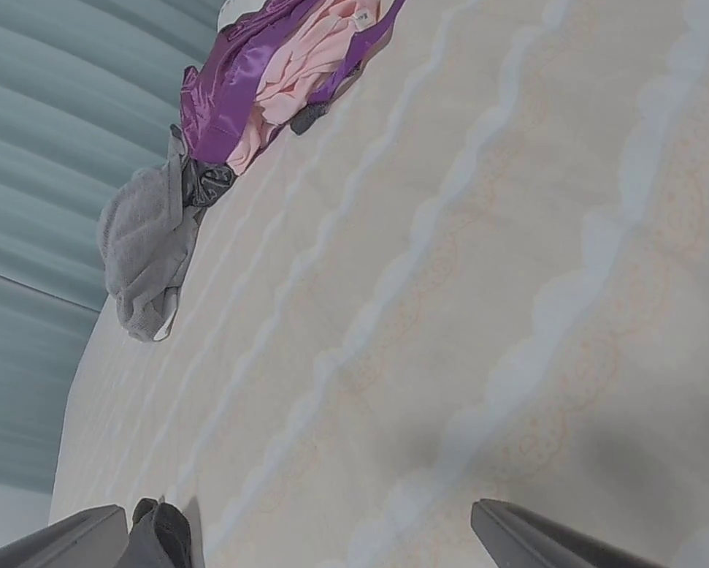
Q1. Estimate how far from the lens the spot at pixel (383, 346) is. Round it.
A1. about 16 centimetres

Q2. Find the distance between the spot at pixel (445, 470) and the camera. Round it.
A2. about 12 centimetres

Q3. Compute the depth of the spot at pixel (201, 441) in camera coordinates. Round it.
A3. about 25 centimetres

